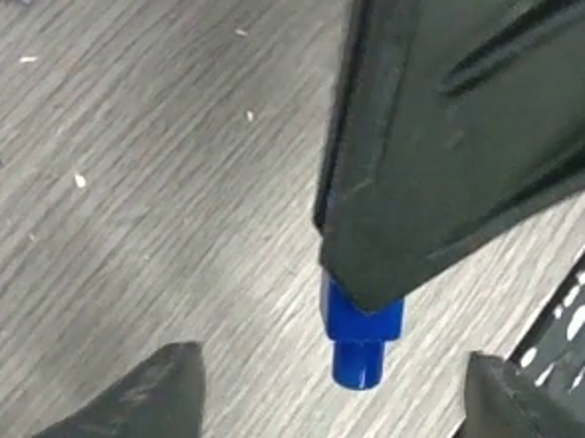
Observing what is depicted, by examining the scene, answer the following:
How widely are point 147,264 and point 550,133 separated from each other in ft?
0.43

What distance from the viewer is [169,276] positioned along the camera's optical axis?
0.751 feet

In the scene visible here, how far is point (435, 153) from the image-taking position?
123mm

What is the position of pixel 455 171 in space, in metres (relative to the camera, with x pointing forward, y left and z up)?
(0.124, -0.024, 0.007)

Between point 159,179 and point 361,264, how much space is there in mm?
114

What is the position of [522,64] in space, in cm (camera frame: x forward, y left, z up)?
(11.9, -3.2, 2.1)

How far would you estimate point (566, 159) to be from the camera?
0.12 meters

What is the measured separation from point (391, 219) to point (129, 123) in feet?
0.40

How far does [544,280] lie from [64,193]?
146 millimetres

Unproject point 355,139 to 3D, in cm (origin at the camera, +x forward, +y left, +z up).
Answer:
(12.2, -0.9, 1.1)

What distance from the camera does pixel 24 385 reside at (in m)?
0.21

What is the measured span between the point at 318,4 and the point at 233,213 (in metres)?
0.07

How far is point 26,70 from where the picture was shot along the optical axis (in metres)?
0.22

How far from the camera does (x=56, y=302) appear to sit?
22.0 cm

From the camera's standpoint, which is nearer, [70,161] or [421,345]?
[70,161]

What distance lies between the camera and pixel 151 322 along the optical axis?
0.23 metres

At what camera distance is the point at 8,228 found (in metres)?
0.22

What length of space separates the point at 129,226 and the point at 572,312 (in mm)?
140

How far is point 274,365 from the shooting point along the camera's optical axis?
0.23 meters
